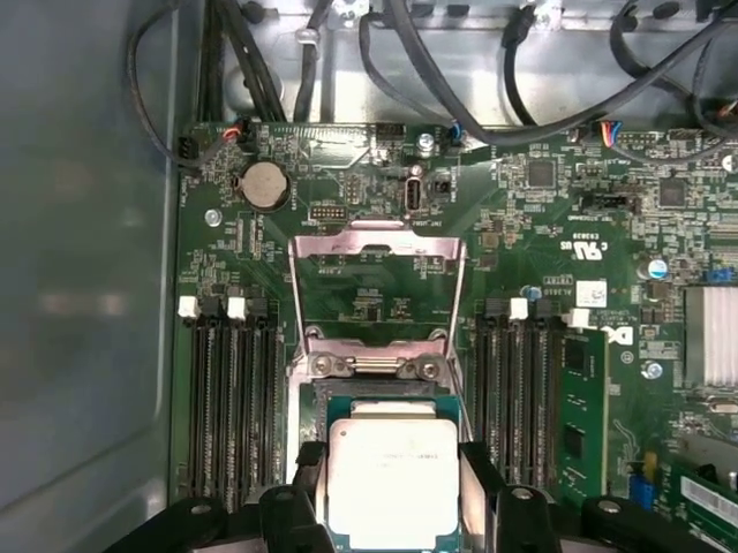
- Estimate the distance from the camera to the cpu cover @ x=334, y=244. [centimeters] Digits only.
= 20.2
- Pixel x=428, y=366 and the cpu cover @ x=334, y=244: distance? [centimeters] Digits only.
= 6.6
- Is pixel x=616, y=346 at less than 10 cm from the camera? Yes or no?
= No.
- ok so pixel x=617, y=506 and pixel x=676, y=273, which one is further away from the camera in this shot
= pixel x=676, y=273
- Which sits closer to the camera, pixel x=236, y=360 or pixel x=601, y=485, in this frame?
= pixel x=601, y=485
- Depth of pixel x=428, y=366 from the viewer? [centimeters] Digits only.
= 19.2
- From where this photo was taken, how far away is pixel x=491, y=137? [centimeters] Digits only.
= 18.9
